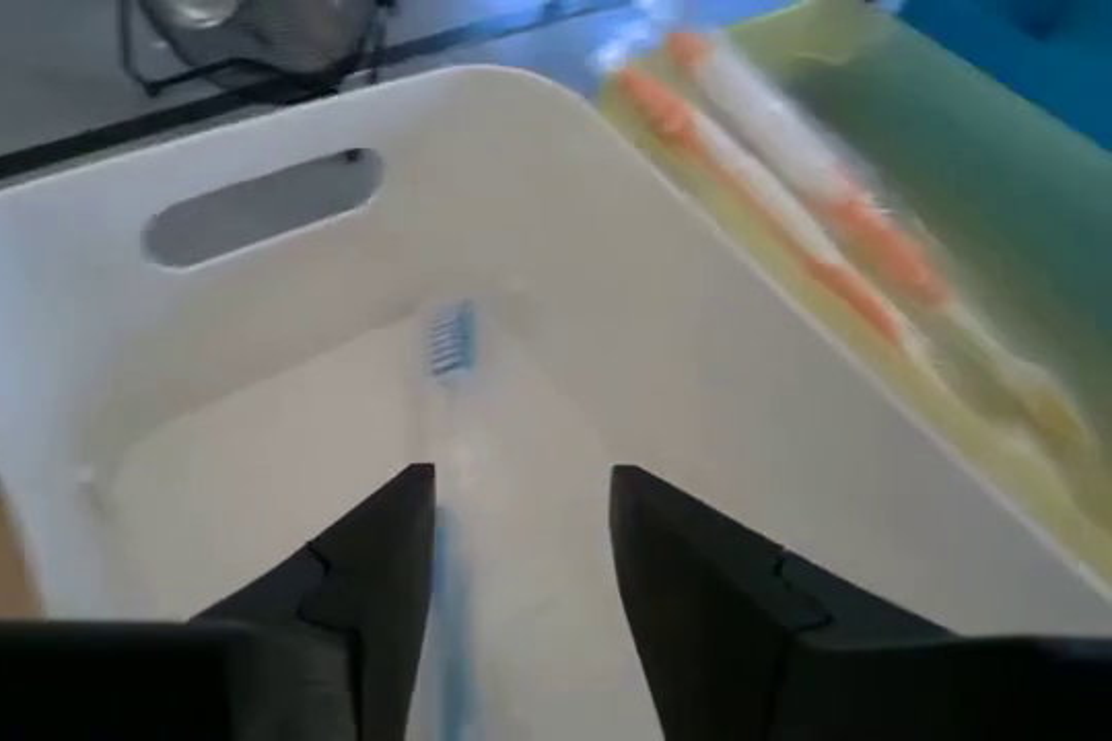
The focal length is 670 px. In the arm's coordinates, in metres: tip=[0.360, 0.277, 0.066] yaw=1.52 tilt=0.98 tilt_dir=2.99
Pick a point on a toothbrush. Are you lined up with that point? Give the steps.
Toothbrush: at (721, 71)
Where the gripper would land if lowered straight down: (460, 614)
Error right in the image ≈ 0.063 m
Error up in the image ≈ 0.133 m
Image right, in the arm's axes = (cos(yaw), sin(yaw)) = (cos(1.52), sin(1.52)) = (0.051, 0.999)
Image up, in the arm's axes = (-sin(yaw), cos(yaw)) = (-0.999, 0.051)
Move = error right · image right + error up · image up = 0.063 · (0.051, 0.999) + 0.133 · (-0.999, 0.051) = (-0.130, 0.070) m
Goal = tip + move = (0.360, 0.277) + (-0.130, 0.070) = (0.230, 0.347) m
Distance to move = √((-0.130)² + 0.070²) = 0.148 m
Lined up (within 0.02 m)? 0.148 ≥ 0.02, so no
